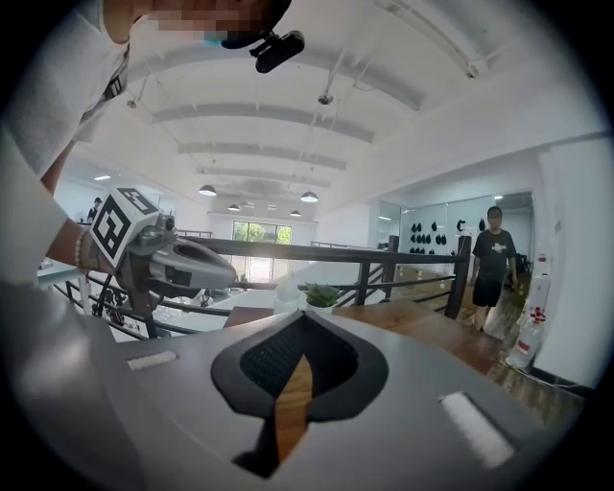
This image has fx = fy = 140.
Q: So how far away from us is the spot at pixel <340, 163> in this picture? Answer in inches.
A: approx. 171 in
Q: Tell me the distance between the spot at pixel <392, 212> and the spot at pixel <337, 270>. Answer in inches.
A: approx. 125 in
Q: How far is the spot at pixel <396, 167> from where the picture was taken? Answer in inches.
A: approx. 95 in
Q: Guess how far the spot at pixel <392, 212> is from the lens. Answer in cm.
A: approx. 403 cm
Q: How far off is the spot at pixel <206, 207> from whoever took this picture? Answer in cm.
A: approx. 567 cm
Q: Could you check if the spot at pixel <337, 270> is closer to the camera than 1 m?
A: no
